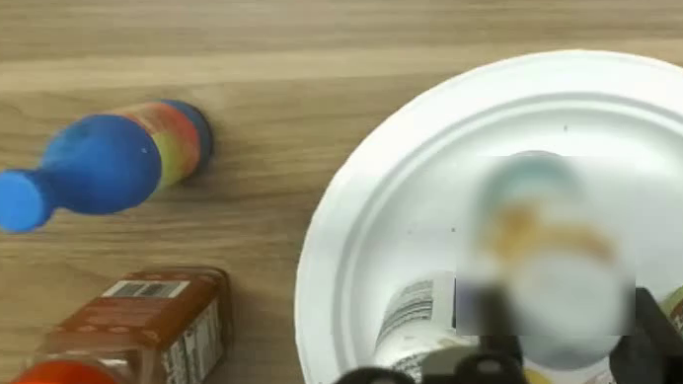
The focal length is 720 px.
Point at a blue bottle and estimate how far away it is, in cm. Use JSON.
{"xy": [137, 146], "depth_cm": 23.6}
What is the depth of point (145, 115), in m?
0.255
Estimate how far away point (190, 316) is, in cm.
27.5
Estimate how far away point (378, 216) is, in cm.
29.0
